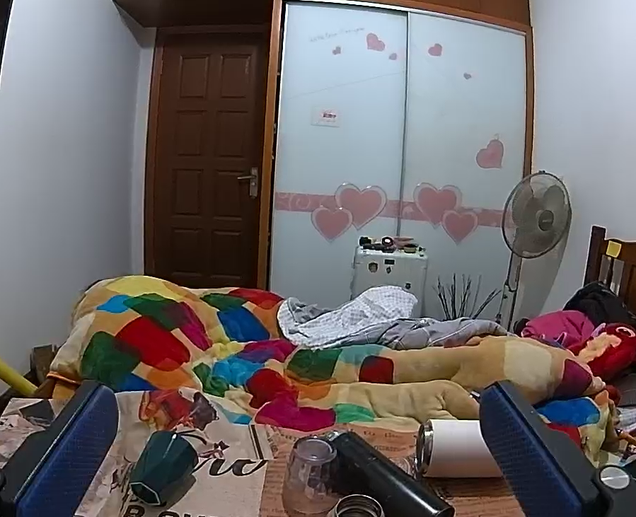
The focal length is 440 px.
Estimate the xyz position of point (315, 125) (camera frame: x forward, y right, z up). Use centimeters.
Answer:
(232.7, -0.8, 73.4)

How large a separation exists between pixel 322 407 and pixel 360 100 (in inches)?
73.36

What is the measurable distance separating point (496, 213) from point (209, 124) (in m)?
2.00

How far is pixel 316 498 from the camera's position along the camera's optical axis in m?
0.48

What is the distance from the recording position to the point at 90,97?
209.2 centimetres

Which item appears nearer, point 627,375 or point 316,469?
point 316,469

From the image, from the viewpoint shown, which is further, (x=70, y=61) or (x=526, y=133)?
(x=526, y=133)

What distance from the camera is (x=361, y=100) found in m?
2.31

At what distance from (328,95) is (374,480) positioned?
7.100 ft

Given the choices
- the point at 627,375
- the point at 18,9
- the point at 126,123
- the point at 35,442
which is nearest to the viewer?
the point at 35,442

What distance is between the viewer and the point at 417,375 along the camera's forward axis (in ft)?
3.19

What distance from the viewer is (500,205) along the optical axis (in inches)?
94.91

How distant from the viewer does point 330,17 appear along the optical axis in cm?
221.0

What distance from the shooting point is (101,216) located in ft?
8.01

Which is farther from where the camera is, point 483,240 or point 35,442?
point 483,240

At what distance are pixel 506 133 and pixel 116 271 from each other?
8.684 feet

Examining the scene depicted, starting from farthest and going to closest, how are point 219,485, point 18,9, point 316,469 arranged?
point 18,9 > point 219,485 > point 316,469

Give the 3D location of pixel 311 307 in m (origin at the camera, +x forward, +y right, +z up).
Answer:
(1.340, -0.019, -0.150)

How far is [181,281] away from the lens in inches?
121.92

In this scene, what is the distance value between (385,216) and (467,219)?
1.609 feet

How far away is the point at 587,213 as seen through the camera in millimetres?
1793

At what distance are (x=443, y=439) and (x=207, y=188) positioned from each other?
2724 mm

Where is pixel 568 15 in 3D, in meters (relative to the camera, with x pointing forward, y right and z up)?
(1.782, 1.359, 1.297)
